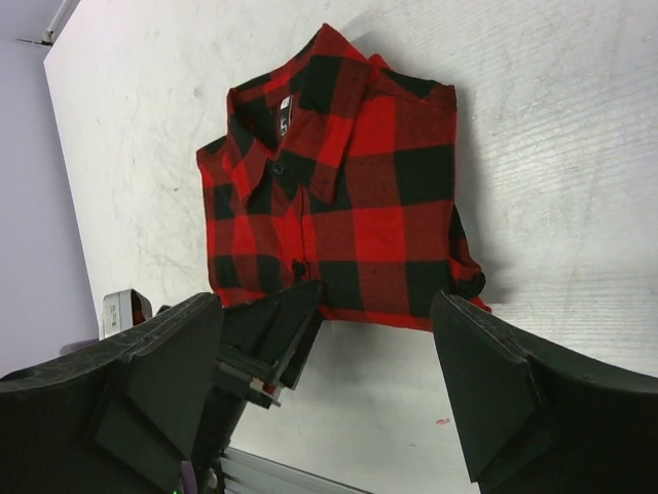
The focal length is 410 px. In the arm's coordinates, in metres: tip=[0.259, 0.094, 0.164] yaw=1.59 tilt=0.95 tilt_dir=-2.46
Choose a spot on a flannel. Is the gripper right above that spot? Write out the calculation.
Flannel: pixel (327, 179)
Where the gripper would land: (484, 241)
Offset right in the picture ≈ -0.101 m
Offset up in the picture ≈ 0.041 m
Picture right, in the arm's axes = (cos(yaw), sin(yaw)) = (cos(1.59), sin(1.59)) = (-0.019, 1.000)
Picture up, in the arm's axes = (-sin(yaw), cos(yaw)) = (-1.000, -0.019)
Move = offset right × picture right + offset up × picture up = -0.101 × (-0.019, 1.000) + 0.041 × (-1.000, -0.019) = (-0.039, -0.102) m
Goal = tip + move = (0.259, 0.094) + (-0.039, -0.102) = (0.220, -0.008) m
Length of the move = √((-0.039)² + (-0.102)²) = 0.109 m
Lined up (within 0.02 m)? 0.109 ≥ 0.02, so no
